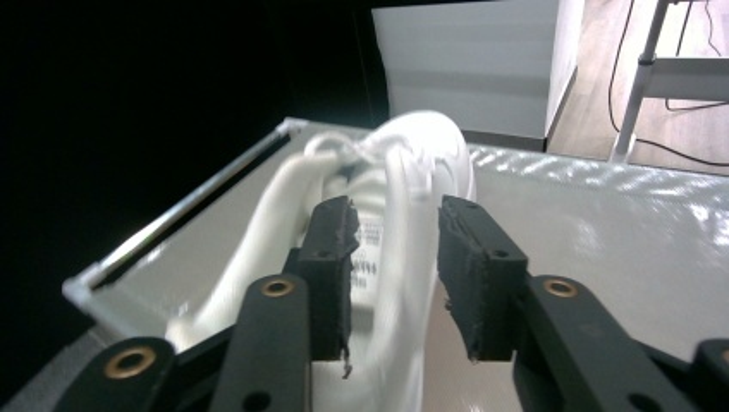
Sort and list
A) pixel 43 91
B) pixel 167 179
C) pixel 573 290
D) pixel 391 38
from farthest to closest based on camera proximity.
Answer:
1. pixel 391 38
2. pixel 167 179
3. pixel 43 91
4. pixel 573 290

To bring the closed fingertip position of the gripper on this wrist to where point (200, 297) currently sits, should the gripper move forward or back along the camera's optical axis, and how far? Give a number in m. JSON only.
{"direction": "forward", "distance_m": 0.145}

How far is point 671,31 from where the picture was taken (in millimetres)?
1512

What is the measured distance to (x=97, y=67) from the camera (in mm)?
960

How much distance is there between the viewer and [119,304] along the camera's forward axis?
261 mm

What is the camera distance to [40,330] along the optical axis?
3.449ft

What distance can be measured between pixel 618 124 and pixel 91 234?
6.809ft

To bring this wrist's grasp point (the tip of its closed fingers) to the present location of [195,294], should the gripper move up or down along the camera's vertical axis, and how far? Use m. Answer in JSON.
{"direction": "down", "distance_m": 0.056}

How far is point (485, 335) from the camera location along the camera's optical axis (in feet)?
0.26

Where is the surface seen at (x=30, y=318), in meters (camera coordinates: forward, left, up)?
(1.021, 0.917, -0.311)

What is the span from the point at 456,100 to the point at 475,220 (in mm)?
1735

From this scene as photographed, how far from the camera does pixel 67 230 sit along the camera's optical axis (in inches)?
40.06

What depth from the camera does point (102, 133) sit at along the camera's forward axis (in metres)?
1.01

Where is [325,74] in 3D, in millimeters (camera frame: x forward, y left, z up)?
(1321, 134, 464)

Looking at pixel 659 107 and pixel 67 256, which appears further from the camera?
pixel 659 107

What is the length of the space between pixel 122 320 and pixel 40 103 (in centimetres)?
95.1

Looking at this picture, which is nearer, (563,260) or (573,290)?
(573,290)

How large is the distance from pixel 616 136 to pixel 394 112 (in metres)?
1.01

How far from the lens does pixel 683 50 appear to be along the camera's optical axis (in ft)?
4.91

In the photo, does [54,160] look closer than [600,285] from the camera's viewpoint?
No

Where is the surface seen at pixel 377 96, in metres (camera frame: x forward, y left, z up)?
(1.799, -0.066, 0.523)

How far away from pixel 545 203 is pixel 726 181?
4.19 inches

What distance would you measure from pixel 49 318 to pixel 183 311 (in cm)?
114.7

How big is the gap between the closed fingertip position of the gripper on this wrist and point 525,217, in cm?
17.4

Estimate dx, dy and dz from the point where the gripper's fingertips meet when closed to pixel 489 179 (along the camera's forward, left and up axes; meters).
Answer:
(0.176, -0.088, 0.027)

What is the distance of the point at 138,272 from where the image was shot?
28.8 centimetres

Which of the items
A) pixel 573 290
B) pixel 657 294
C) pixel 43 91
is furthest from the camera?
pixel 43 91
